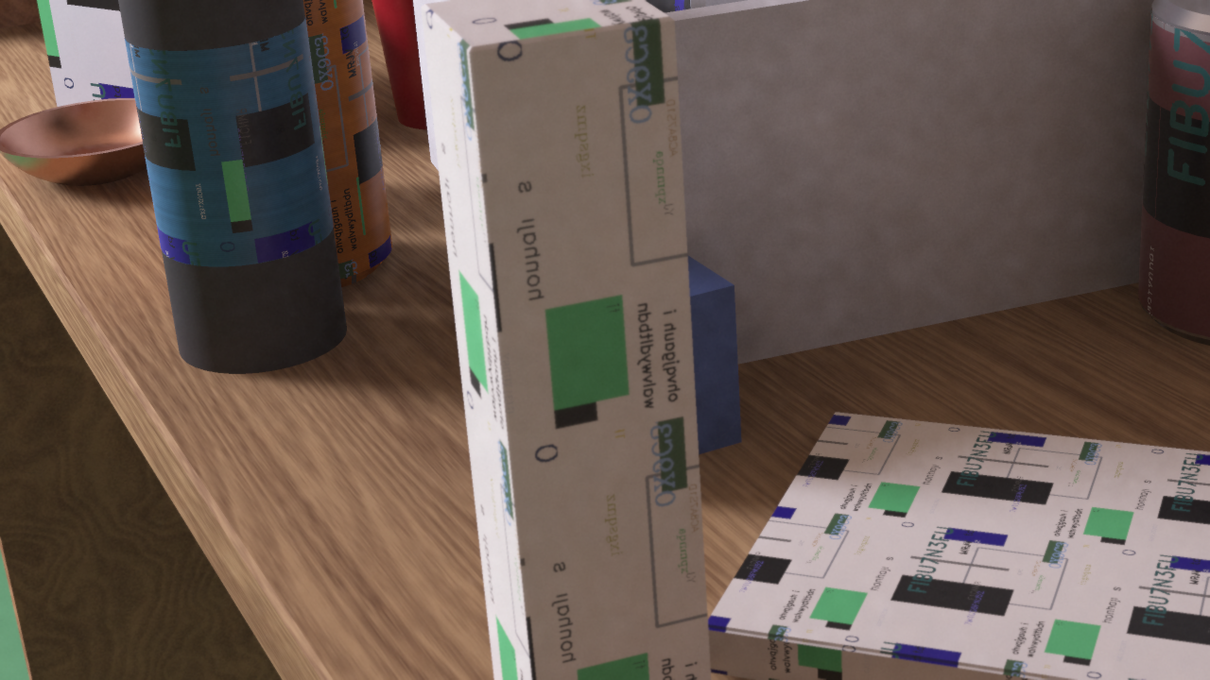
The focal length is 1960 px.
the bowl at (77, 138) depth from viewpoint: 91cm.
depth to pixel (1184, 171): 63cm.
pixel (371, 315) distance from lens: 72cm.
